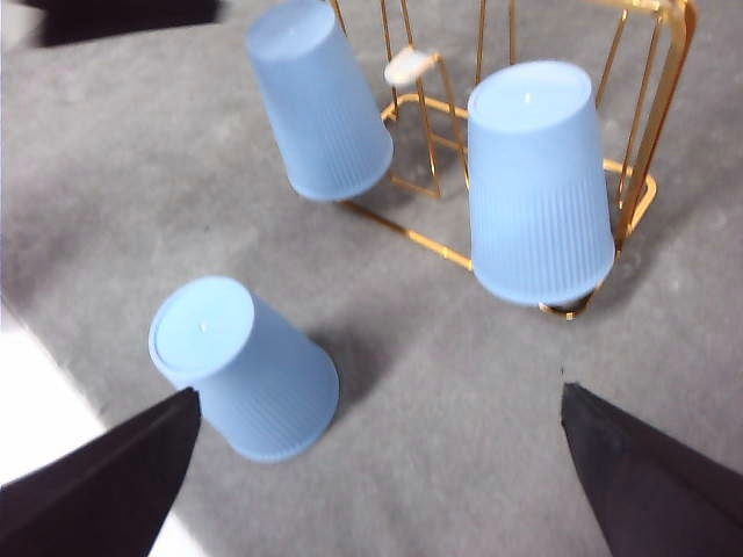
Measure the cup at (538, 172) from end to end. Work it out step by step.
True size ≈ 12.7 cm
Opposite edges: (532, 62), (546, 303)
Size in the image = √((546 - 532)² + (303 - 62)²) = 241 px
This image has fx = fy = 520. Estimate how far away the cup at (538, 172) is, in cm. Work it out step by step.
Distance = focal length × true size / size in the image = 520 × 12.7 / 241 = 27.4 cm
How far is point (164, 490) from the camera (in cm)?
10.6
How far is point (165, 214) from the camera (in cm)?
46.6
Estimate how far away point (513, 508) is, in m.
0.288
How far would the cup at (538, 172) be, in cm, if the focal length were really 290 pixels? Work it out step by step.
Distance = focal length × true size / size in the image = 290 × 12.7 / 241 = 15.3 cm
